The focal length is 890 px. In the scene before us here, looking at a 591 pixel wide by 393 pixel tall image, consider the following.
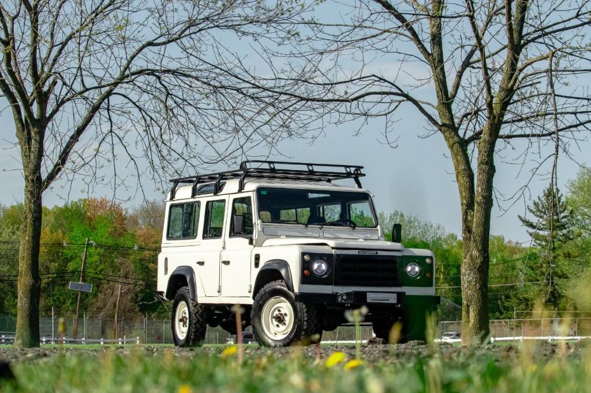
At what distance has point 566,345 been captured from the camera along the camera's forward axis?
8836mm

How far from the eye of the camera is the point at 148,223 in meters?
16.7

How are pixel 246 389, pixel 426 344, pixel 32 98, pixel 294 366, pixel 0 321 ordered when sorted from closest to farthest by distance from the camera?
pixel 246 389 < pixel 294 366 < pixel 426 344 < pixel 32 98 < pixel 0 321

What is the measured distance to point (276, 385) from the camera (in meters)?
4.23

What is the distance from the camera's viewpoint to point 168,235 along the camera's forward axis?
15.1 m

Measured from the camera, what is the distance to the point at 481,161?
13.3 m

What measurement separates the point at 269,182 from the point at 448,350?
18.4 ft

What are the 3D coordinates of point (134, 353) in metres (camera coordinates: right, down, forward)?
(-1.00, 0.98, 5.51)

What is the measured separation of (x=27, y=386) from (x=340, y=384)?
71.5 inches

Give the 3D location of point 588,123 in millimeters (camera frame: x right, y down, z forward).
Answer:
(4692, -1177, 14164)

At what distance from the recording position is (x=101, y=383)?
13.5 ft

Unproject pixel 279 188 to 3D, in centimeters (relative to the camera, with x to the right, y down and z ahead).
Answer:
(-25, -12, 1321)

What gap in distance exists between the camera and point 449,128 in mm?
15172

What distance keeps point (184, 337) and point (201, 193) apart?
7.70ft

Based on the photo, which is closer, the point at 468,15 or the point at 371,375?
the point at 371,375

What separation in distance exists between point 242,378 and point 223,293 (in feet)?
28.7

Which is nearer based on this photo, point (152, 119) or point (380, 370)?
point (380, 370)

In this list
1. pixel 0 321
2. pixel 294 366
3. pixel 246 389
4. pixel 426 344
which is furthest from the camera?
pixel 0 321

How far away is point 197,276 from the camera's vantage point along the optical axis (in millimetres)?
13969

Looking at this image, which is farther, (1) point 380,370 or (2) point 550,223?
(2) point 550,223

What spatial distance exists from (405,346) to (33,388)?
20.4 ft

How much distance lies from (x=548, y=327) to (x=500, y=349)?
10.5ft

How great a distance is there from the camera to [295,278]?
1153 centimetres
